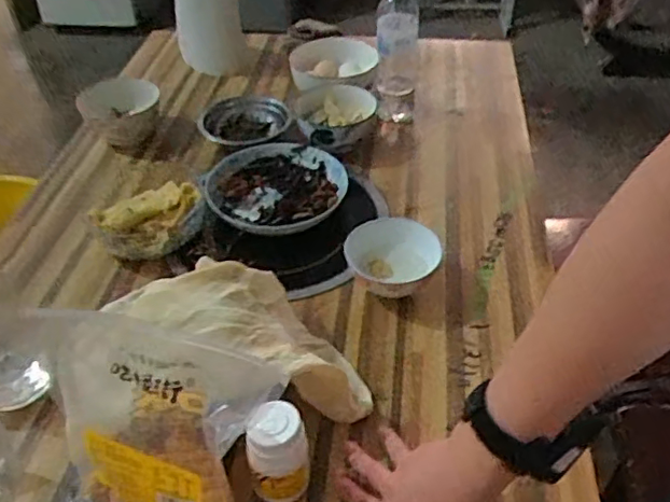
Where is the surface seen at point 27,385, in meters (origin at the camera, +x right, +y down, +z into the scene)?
(-0.330, 0.144, 0.690)

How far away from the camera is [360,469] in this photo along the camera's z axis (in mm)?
605

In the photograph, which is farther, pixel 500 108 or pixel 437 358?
pixel 500 108

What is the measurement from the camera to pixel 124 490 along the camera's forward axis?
0.52 metres

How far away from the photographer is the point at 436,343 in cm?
73.4

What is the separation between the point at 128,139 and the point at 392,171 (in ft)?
1.47

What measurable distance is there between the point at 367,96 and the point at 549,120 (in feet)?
6.30

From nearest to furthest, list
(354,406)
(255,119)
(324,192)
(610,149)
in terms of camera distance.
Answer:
(354,406) < (324,192) < (255,119) < (610,149)

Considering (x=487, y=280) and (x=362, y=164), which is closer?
(x=487, y=280)

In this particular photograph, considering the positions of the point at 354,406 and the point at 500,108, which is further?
the point at 500,108

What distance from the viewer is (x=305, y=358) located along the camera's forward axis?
2.015 feet

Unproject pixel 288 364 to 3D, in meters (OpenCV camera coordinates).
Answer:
(-0.044, 0.106, 0.600)

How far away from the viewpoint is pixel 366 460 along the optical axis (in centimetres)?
60.7

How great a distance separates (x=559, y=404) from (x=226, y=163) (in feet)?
2.25

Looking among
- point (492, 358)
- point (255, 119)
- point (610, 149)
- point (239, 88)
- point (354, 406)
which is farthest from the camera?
point (610, 149)

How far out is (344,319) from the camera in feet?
2.49

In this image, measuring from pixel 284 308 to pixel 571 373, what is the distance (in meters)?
0.39

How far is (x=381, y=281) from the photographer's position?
76.1cm

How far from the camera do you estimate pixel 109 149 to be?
3.509 ft

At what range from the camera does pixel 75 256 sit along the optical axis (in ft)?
2.76

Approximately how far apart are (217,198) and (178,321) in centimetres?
32.1

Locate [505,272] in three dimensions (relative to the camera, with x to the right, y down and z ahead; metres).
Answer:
(0.218, 0.027, 0.823)

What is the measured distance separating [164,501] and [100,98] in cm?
72.5
